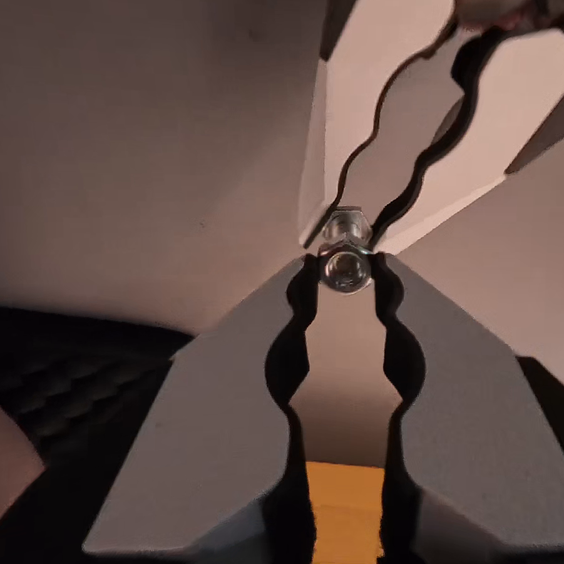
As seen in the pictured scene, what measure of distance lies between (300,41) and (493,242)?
15.4 cm

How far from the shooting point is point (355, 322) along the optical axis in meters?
0.293

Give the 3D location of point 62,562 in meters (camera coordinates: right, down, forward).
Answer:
(-0.026, 0.035, 0.066)

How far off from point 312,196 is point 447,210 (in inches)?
1.81

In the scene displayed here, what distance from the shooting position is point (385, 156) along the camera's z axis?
270mm

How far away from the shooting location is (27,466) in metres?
0.237

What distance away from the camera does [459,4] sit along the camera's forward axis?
0.162m

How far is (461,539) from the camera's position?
0.204 ft

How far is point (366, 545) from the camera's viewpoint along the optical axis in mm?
227

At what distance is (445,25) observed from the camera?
0.461ft

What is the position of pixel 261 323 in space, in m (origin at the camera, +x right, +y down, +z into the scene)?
(-0.003, 0.009, 0.106)

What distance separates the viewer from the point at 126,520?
6.9 centimetres

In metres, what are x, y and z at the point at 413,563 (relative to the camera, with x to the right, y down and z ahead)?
(0.066, 0.138, 0.234)

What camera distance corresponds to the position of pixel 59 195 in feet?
0.867
